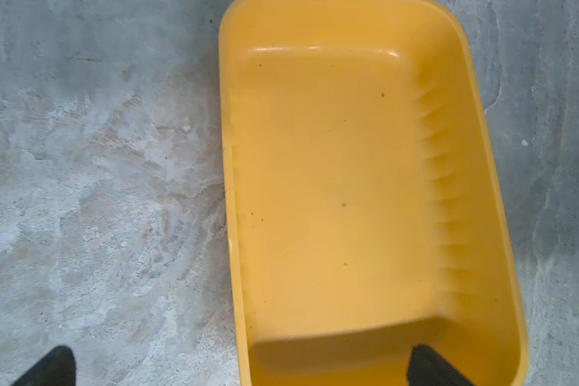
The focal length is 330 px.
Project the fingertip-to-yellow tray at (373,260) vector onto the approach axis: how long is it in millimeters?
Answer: 202
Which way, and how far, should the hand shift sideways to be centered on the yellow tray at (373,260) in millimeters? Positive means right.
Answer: 136
